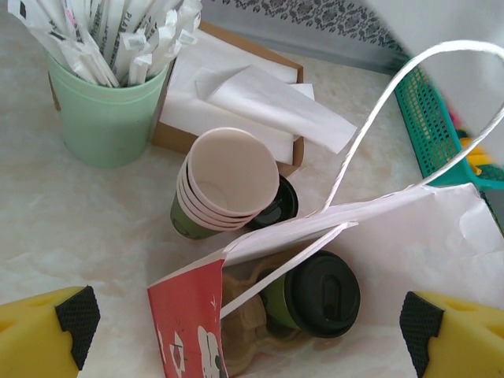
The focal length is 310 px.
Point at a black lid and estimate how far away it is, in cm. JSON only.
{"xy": [323, 293], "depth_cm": 31.1}
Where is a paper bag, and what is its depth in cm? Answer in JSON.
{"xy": [420, 238], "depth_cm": 26.9}
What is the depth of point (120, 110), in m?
0.289
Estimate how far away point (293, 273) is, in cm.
31.4
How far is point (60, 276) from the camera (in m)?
0.330
